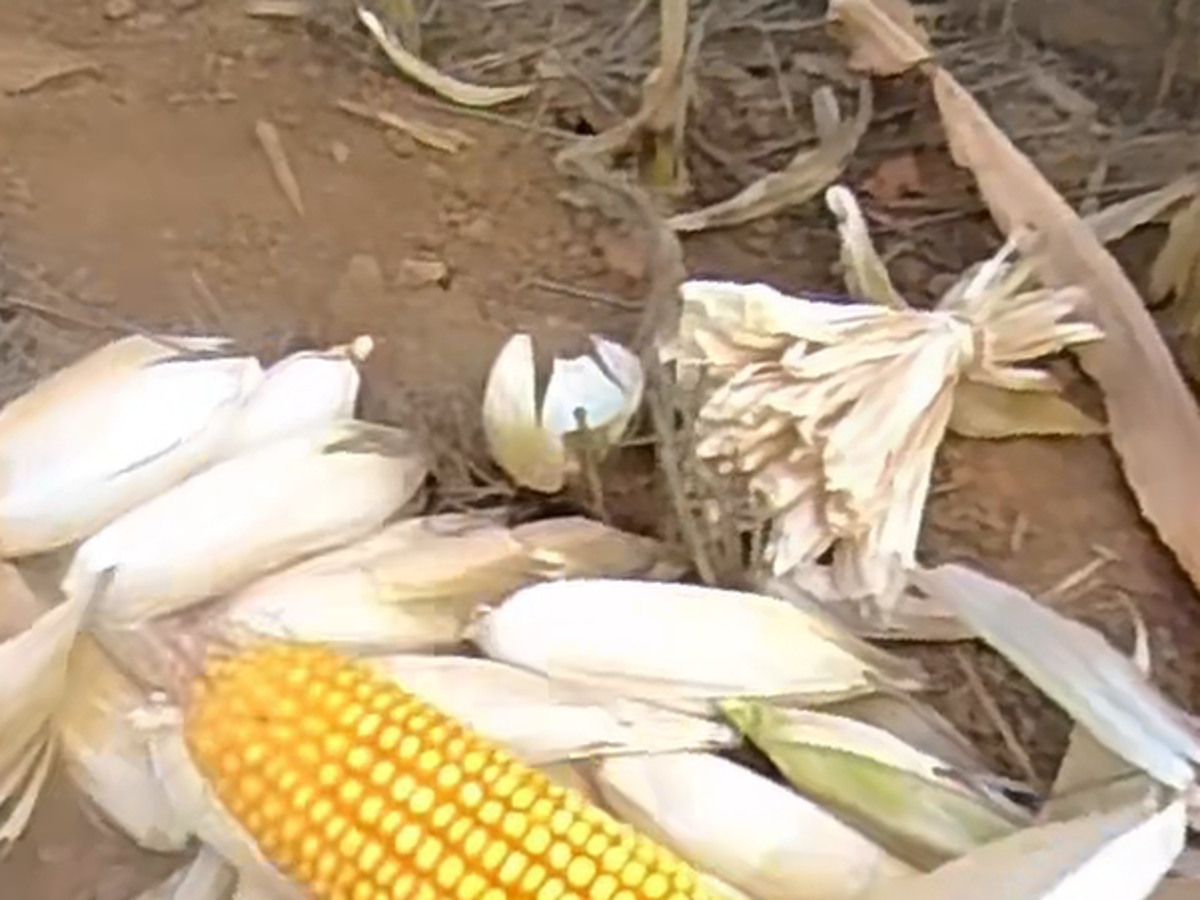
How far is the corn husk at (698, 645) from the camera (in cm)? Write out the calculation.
Endpoints: (479, 616), (925, 680)
Real size ≈ 24.8 cm
Apparent size = sqrt((925 - 479)^2 + (680 - 616)^2) = 451 px
Focal length ≈ 1480 px
Depth = focal length * real size / apparent size = 1480 * 24.8 / 451 = 81.4 cm
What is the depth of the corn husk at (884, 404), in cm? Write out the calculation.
Endpoints: (673, 340), (1100, 337)
Real size ≈ 27.2 cm
Apparent size = sqrt((1100 - 673)^2 + (340 - 337)^2) = 427 px
Depth = focal length * real size / apparent size = 1480 * 27.2 / 427 = 94.3 cm
